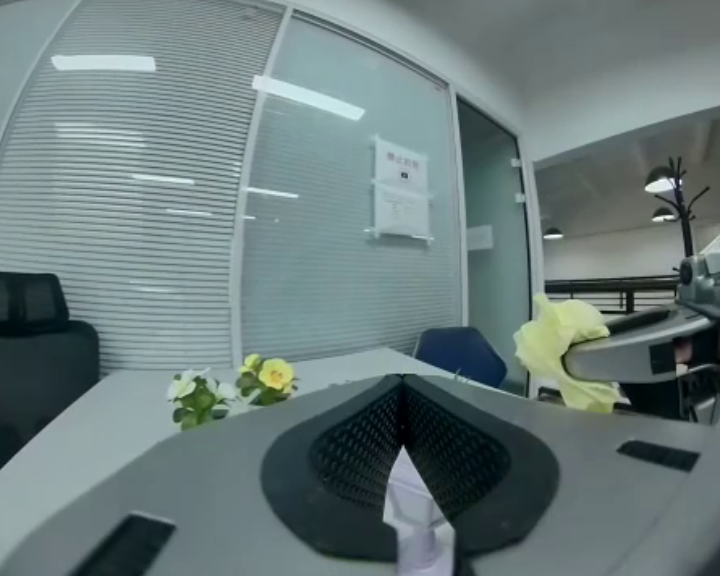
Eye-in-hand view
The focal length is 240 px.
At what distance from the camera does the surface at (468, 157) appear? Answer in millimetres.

1911 millimetres

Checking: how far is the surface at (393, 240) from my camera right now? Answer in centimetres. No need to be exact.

109 centimetres

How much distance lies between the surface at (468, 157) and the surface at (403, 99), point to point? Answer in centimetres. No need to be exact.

114 centimetres

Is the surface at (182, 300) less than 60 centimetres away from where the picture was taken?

No

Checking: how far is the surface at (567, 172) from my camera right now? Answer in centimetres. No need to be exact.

190 centimetres

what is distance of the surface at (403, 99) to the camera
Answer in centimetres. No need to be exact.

109 centimetres

